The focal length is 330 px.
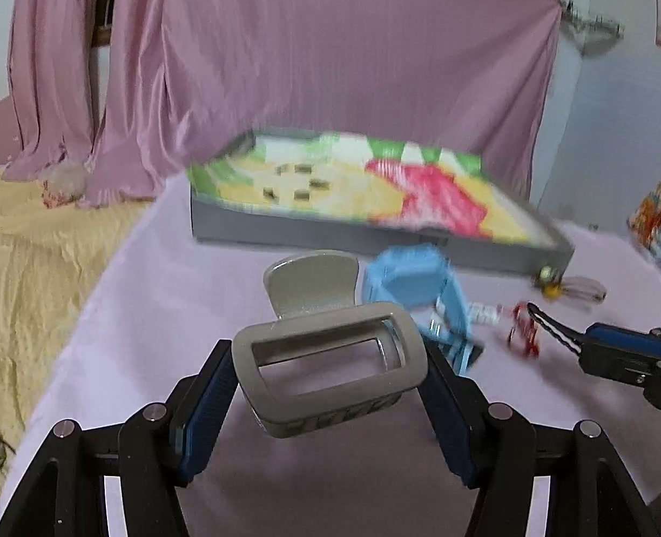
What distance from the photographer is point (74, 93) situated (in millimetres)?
893

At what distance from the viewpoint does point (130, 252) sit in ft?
0.705

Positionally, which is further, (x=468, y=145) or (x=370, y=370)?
(x=468, y=145)

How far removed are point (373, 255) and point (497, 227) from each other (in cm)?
18.8

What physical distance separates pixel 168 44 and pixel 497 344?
3.469 ft

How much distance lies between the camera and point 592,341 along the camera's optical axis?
0.130m

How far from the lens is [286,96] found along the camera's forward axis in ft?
2.986

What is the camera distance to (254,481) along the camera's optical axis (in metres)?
0.113

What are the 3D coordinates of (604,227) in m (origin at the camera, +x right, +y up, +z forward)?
(1.077, 0.153, 0.970)

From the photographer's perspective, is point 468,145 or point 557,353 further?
point 468,145

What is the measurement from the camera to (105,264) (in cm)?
58.1

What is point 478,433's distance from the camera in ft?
0.227

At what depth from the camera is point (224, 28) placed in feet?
2.484

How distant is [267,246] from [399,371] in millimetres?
169

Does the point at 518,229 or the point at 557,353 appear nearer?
the point at 557,353

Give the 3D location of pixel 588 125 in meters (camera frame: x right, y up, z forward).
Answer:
(1.105, 0.602, 0.997)

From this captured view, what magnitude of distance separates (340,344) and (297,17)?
103.8 centimetres

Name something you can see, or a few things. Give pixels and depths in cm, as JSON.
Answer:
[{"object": "tray", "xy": [277, 230], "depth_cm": 23.5}]
